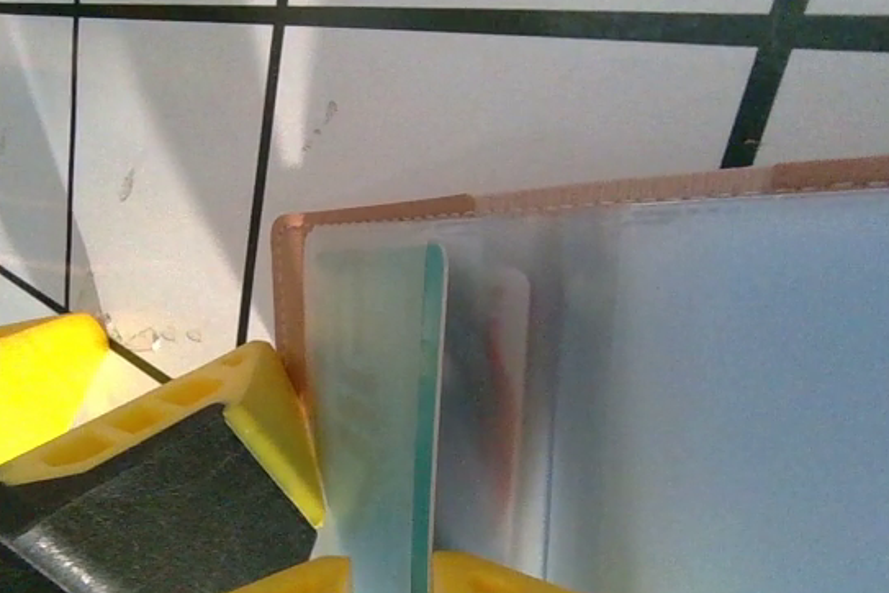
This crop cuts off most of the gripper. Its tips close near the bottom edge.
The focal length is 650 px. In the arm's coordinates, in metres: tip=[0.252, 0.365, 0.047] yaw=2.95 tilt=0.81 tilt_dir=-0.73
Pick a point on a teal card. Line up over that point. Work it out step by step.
Teal card: at (428, 441)
Where the gripper would land: (490, 535)
Error right in the picture ≈ -0.002 m
Error up in the picture ≈ 0.019 m
Picture right, in the arm's axes = (cos(yaw), sin(yaw)) = (cos(2.95), sin(2.95)) = (-0.982, 0.190)
Picture up, in the arm's axes = (-sin(yaw), cos(yaw)) = (-0.190, -0.982)
Move = error right × picture right + error up × picture up = -0.002 × (-0.982, 0.190) + 0.019 × (-0.190, -0.982) = (-0.002, -0.019) m
Target = tip + move = (0.252, 0.365) + (-0.002, -0.019) = (0.250, 0.346) m
Length of the move = √((-0.002)² + (-0.019)²) = 0.019 m
Lined up before the move (within 0.02 m)? 0.019 < 0.02, so yes
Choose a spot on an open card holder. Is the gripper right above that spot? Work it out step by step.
Open card holder: at (668, 359)
Where the gripper would land: (490, 535)
Error right in the picture ≈ 0.029 m
Error up in the picture ≈ 0.032 m
Picture right, in the arm's axes = (cos(yaw), sin(yaw)) = (cos(2.95), sin(2.95)) = (-0.982, 0.190)
Picture up, in the arm's axes = (-sin(yaw), cos(yaw)) = (-0.190, -0.982)
Move = error right × picture right + error up × picture up = 0.029 × (-0.982, 0.190) + 0.032 × (-0.190, -0.982) = (-0.035, -0.026) m
Target = tip + move = (0.252, 0.365) + (-0.035, -0.026) = (0.217, 0.339) m
Length of the move = √((-0.035)² + (-0.026)²) = 0.044 m
Lined up (within 0.02 m)? 0.044 ≥ 0.02, so no
